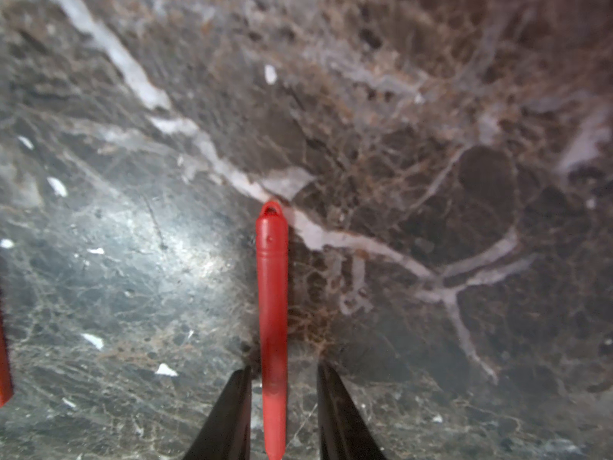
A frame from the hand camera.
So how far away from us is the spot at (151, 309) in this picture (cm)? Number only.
8.4
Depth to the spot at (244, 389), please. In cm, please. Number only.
8.1
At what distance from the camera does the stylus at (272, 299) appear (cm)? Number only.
7.9
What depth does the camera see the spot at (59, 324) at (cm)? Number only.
8.4
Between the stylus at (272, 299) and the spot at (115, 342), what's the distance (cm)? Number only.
6.4
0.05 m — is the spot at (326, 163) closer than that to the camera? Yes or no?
no
